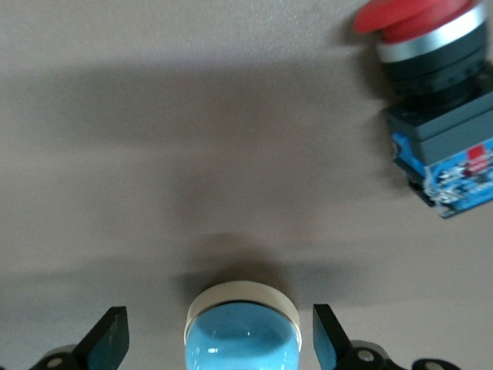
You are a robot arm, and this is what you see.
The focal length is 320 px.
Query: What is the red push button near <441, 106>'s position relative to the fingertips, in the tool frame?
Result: 7.4 centimeters to the right; 9.5 centimeters up; 5.5 centimeters back
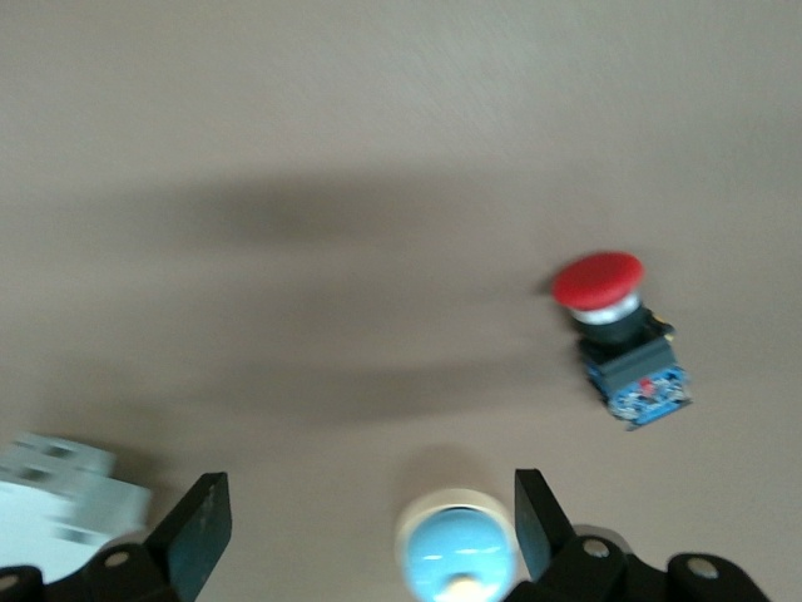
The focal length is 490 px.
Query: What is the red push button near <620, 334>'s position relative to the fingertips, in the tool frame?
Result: 10.5 centimeters to the right; 4.1 centimeters up; 5.0 centimeters forward
